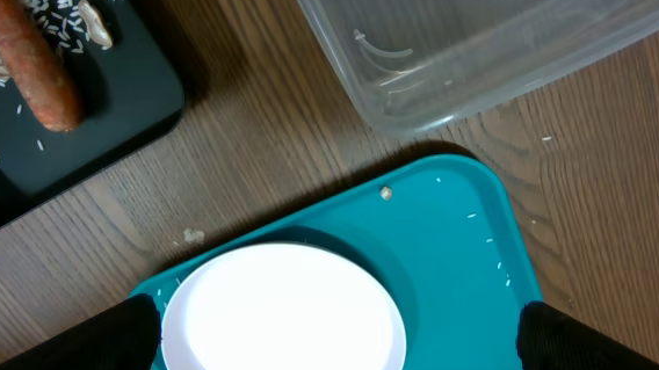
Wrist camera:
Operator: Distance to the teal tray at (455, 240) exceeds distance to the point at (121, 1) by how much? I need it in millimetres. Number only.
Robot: 54
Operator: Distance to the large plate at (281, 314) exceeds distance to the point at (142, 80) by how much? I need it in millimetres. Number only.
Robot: 53
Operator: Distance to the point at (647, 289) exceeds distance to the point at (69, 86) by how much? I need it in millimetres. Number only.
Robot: 72
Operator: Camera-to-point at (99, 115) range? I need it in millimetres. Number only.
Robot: 251
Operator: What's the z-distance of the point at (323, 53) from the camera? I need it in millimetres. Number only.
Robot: 241
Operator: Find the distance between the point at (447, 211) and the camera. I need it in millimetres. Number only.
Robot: 274
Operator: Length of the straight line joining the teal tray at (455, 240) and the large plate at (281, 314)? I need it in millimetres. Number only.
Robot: 146
